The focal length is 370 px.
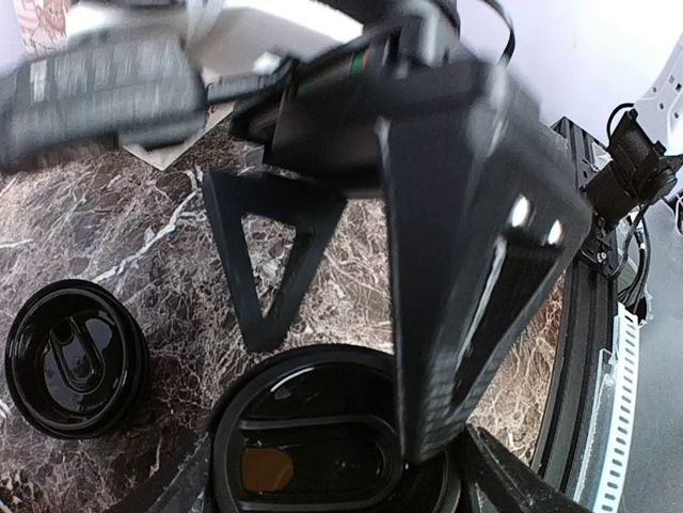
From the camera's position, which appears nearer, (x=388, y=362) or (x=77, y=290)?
(x=388, y=362)

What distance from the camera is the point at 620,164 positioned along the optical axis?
1.009 feet

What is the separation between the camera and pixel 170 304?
22.9cm

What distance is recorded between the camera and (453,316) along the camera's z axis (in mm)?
64

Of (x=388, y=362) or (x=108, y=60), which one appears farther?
(x=388, y=362)

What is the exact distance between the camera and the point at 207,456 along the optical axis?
0.078 m

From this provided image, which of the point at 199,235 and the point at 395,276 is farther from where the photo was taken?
the point at 199,235

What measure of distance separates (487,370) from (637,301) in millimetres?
406

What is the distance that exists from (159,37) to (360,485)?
12.2 cm

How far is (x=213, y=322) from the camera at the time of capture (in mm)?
230

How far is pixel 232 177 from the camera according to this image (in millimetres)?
140

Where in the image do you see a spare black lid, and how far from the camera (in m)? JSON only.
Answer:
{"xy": [75, 358], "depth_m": 0.169}

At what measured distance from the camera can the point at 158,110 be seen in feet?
0.222

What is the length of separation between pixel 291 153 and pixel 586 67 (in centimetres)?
58.3

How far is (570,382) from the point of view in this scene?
0.261 m

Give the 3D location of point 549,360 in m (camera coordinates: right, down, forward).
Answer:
(0.185, 0.088, 0.268)

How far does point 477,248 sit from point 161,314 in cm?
21.9

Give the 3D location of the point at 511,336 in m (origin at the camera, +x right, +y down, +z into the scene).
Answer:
(0.045, 0.020, 0.084)
